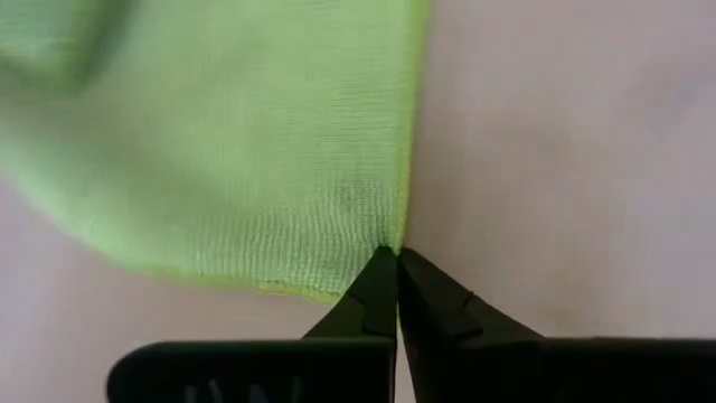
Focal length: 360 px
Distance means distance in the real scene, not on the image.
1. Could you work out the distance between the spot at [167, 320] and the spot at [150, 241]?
2.6 centimetres or so.
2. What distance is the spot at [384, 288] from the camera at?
Its depth is about 7.7 centimetres.
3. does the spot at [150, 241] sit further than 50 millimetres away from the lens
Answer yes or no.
yes
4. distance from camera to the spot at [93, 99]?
Somewhere near 11.6 centimetres.
